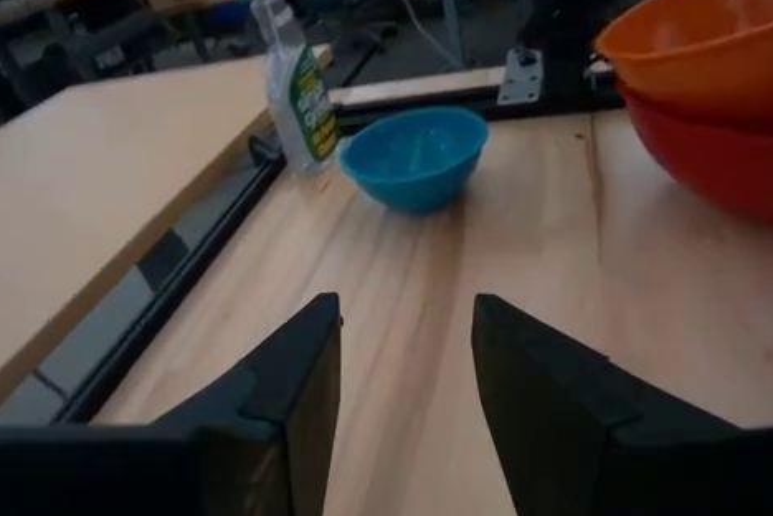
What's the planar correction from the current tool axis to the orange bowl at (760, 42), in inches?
The gripper should go 8.7 inches right and 2.1 inches up.

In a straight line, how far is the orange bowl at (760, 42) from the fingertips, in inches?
Looks like 13.0 inches.

